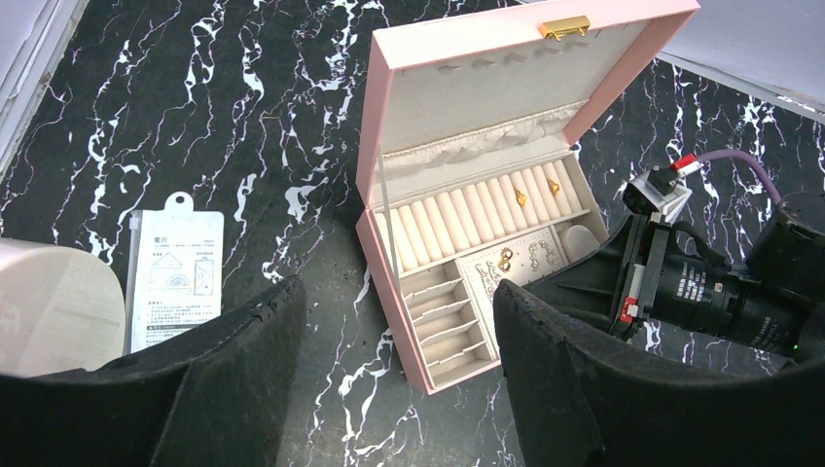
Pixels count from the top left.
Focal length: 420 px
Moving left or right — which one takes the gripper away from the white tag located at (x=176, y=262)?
right
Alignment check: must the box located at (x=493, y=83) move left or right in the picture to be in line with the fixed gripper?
left
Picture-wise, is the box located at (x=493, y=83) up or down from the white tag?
up
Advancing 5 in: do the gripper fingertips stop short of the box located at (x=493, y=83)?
yes
